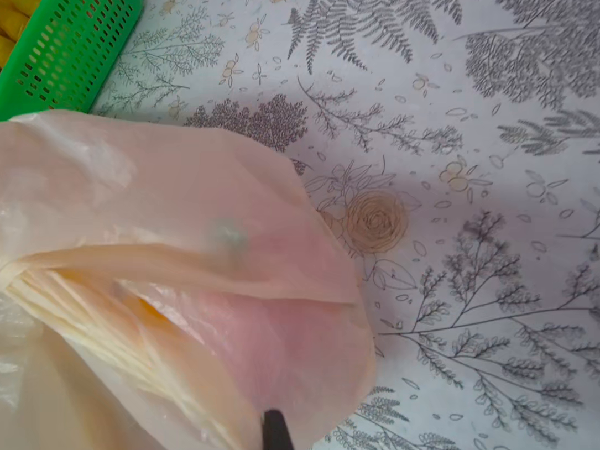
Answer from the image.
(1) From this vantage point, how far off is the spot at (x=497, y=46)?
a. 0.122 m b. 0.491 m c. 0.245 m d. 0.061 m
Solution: c
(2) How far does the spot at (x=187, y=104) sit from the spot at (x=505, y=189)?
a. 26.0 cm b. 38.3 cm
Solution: a
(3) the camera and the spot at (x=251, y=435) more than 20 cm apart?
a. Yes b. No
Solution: b
